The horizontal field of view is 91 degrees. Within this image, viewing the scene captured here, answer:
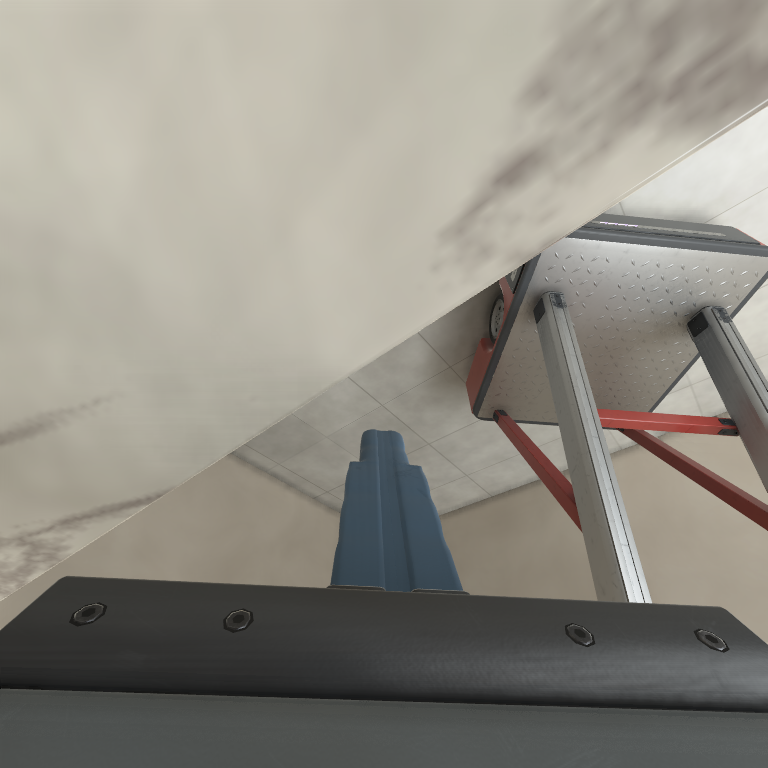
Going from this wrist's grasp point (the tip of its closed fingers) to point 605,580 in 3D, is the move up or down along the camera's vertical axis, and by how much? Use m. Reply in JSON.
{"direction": "down", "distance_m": 0.260}

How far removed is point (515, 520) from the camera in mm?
1682

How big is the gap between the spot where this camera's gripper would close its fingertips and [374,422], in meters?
1.27

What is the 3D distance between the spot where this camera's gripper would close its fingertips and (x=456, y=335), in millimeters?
1014

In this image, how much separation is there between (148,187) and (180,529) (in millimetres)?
1525

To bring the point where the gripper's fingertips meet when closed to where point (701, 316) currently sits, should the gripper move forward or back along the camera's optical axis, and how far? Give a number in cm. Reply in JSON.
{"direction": "forward", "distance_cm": 66.1}

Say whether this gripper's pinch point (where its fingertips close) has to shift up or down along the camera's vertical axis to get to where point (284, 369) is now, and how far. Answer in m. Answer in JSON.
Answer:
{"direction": "up", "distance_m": 0.040}

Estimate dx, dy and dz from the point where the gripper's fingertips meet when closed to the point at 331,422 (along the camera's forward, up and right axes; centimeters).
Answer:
(126.5, -11.4, -20.4)

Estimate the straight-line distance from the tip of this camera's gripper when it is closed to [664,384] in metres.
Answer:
1.15

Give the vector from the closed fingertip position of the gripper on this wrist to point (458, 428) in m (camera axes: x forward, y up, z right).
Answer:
(1.278, -0.139, 0.296)

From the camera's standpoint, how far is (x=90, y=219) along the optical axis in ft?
0.20

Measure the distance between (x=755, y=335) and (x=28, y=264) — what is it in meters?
1.64

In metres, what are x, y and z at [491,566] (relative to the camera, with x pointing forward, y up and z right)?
(1.634, -0.795, 0.468)

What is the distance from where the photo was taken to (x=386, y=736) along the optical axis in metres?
0.05

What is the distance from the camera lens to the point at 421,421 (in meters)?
1.46

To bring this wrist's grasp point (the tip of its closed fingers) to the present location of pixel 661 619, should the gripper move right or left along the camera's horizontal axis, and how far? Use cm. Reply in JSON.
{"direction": "right", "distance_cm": 5.4}

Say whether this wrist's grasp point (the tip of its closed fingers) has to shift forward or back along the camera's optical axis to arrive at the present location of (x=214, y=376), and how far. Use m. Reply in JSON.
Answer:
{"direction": "back", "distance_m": 0.121}

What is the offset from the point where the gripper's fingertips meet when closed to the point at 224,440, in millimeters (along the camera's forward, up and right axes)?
(-105, 22, -41)

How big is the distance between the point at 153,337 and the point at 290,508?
1.79 meters

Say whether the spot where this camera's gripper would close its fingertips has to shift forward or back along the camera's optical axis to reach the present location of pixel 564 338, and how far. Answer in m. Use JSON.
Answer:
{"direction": "forward", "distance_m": 0.565}
